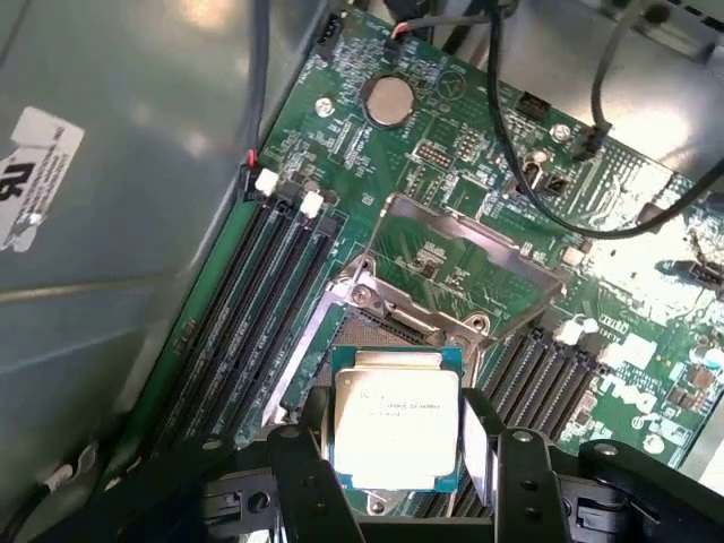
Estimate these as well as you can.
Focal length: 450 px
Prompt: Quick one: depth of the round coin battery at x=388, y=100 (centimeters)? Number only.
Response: 18.8

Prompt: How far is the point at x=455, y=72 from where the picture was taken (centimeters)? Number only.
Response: 19.2

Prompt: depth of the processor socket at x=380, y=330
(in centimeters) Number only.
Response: 19.4

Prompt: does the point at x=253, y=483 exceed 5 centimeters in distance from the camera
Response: yes

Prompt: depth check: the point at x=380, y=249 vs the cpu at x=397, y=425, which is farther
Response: point at x=380, y=249

